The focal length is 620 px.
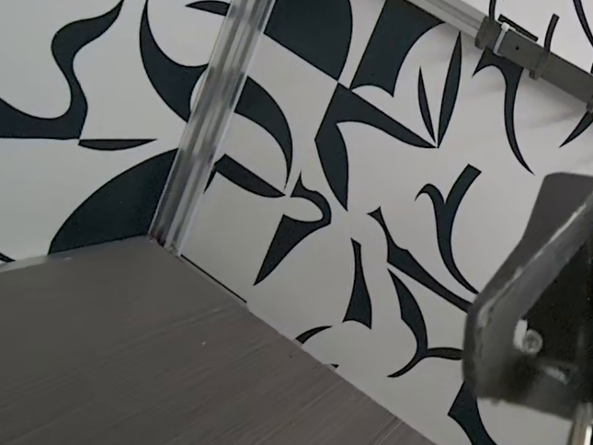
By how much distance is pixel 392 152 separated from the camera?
819 mm

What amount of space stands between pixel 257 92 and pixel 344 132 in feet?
0.463

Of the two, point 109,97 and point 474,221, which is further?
point 109,97

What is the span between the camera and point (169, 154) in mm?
969

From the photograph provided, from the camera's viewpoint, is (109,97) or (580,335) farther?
(109,97)

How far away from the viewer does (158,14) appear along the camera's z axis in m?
0.838

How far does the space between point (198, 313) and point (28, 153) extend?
237mm

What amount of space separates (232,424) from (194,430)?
0.118 ft

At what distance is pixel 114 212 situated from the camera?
954mm

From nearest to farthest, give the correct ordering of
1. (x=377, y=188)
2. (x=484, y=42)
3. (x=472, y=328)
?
1. (x=472, y=328)
2. (x=484, y=42)
3. (x=377, y=188)

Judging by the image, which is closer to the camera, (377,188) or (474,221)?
(474,221)

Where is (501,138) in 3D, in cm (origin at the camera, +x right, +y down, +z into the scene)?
(24.3, -9.7, 72.8)

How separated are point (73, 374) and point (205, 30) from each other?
1.368ft

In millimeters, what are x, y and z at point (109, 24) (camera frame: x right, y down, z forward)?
(-184, -205, 801)

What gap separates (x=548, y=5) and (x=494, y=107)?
0.433 feet

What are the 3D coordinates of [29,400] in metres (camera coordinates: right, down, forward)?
(-0.209, 0.143, 0.678)

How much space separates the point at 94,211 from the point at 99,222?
2.0 cm

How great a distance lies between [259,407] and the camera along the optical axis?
0.742 m

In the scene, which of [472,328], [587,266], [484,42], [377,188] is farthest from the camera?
[377,188]

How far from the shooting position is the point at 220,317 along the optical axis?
866 millimetres

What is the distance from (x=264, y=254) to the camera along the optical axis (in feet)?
3.137

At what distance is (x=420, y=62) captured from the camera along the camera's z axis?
30.71 inches

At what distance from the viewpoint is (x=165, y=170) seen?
38.57 inches
